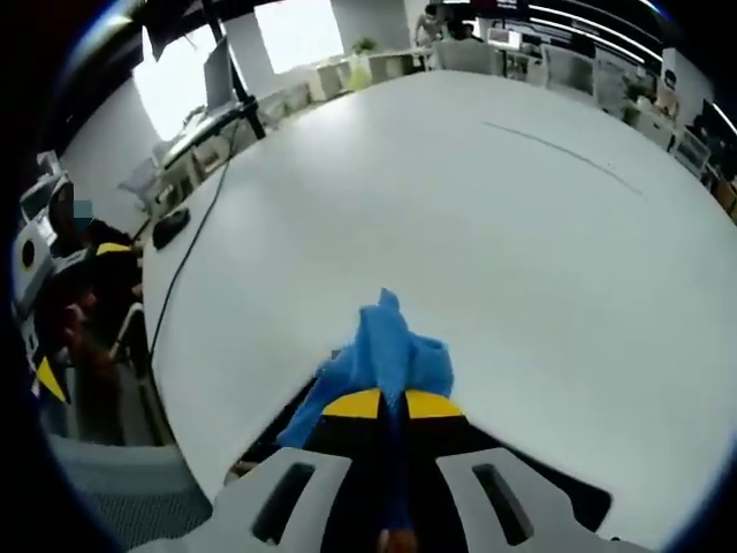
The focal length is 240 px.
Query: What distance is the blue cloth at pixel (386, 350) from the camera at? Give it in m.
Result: 0.116 m
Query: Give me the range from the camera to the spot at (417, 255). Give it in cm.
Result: 18.9 cm
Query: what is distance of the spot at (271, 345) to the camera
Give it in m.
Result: 0.167 m
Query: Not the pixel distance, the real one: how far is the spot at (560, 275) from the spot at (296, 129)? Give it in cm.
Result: 56.9 cm
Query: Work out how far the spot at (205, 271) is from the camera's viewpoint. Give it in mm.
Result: 234 mm
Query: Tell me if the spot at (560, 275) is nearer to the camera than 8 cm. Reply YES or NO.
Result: NO
